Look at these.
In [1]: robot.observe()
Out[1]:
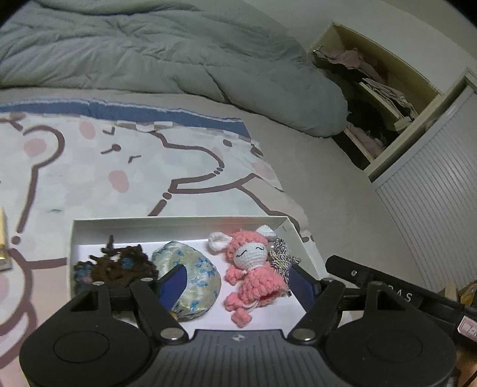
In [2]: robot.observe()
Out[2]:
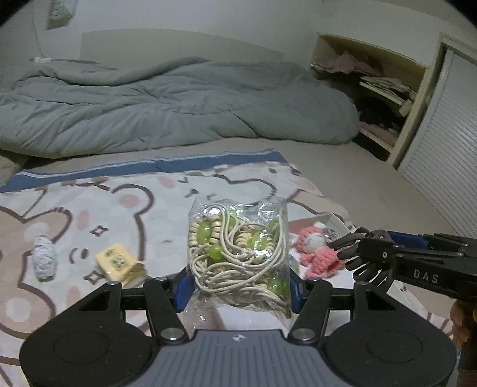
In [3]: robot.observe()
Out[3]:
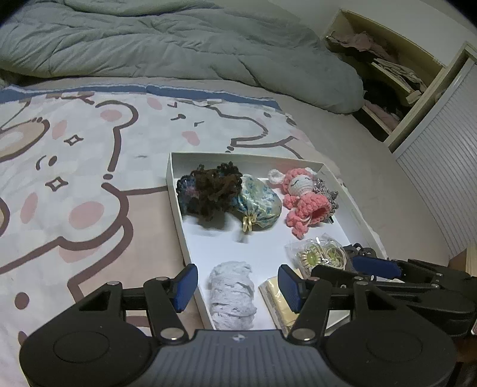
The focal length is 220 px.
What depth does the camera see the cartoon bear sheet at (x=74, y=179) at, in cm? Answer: 24.9
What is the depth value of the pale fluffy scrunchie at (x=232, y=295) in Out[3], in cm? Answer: 20.6
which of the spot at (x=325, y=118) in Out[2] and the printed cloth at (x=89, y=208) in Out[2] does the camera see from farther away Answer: spot at (x=325, y=118) in Out[2]
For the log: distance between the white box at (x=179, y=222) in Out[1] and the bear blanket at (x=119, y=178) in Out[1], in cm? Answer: 12.8
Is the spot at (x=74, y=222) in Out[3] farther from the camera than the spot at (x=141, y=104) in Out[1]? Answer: Nope.
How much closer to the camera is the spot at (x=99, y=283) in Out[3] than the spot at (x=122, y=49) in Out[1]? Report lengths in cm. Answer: 20.4
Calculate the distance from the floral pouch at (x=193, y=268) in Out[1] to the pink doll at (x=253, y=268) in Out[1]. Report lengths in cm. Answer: 7.8
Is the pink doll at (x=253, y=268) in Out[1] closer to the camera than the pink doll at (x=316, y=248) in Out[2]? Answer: Yep.
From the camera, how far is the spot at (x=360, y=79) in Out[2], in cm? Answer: 98.0
